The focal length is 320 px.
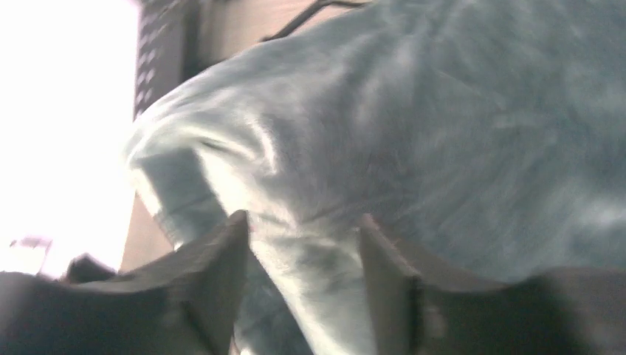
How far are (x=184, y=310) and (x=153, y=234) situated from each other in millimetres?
704

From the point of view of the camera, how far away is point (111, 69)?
0.694 metres

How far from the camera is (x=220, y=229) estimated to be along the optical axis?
0.117 m

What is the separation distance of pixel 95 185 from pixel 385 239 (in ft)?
2.533

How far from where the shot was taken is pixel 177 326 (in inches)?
2.68

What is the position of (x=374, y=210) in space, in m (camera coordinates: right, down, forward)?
(0.039, 0.017, 0.193)

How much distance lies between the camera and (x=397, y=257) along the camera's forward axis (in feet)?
0.298

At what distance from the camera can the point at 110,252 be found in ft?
2.439

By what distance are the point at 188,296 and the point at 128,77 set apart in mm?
809

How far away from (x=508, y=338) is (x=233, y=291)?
3.72 inches

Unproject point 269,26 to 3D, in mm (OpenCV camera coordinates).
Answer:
(-76, -298, 614)

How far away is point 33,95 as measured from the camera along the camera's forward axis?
1.904ft

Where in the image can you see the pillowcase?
[444,149]

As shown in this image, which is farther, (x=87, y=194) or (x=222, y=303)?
(x=87, y=194)

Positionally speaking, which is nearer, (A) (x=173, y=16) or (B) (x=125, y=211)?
(A) (x=173, y=16)

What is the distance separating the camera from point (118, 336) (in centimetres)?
5.3

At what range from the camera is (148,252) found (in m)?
0.699

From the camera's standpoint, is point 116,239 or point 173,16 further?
point 116,239
